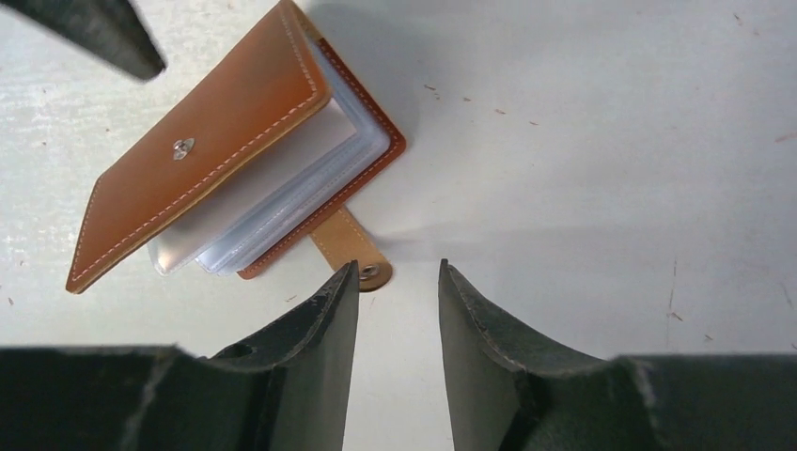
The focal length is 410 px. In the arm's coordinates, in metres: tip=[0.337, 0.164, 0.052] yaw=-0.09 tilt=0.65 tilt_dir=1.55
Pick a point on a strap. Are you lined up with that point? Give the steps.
Strap: pixel (341, 240)
Spot straight below the gripper: (403, 239)
Error right in the picture ≈ -0.028 m
Error up in the picture ≈ 0.000 m
Picture right, in the arm's axes = (cos(yaw), sin(yaw)) = (cos(-0.09), sin(-0.09)) = (0.996, -0.090)
Picture up, in the arm's axes = (-sin(yaw), cos(yaw)) = (0.090, 0.996)
Move = error right × picture right + error up × picture up = -0.028 × (0.996, -0.090) + 0.000 × (0.090, 0.996) = (-0.028, 0.003) m
New position = tip + move = (0.337, 0.164) + (-0.028, 0.003) = (0.309, 0.167) m
Length of the move = √((-0.028)² + 0.003²) = 0.028 m
Lined up (within 0.02 m)? 0.028 ≥ 0.02, so no
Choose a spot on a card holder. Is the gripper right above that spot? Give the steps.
Card holder: pixel (197, 183)
Spot straight below the gripper: (403, 239)
Error right in the picture ≈ -0.055 m
Error up in the picture ≈ 0.036 m
Picture right, in the arm's axes = (cos(yaw), sin(yaw)) = (cos(-0.09), sin(-0.09)) = (0.996, -0.090)
Picture up, in the arm's axes = (-sin(yaw), cos(yaw)) = (0.090, 0.996)
Move = error right × picture right + error up × picture up = -0.055 × (0.996, -0.090) + 0.036 × (0.090, 0.996) = (-0.052, 0.041) m
New position = tip + move = (0.337, 0.164) + (-0.052, 0.041) = (0.285, 0.205) m
Length of the move = √((-0.052)² + 0.041²) = 0.066 m
Lined up (within 0.02 m)? 0.066 ≥ 0.02, so no
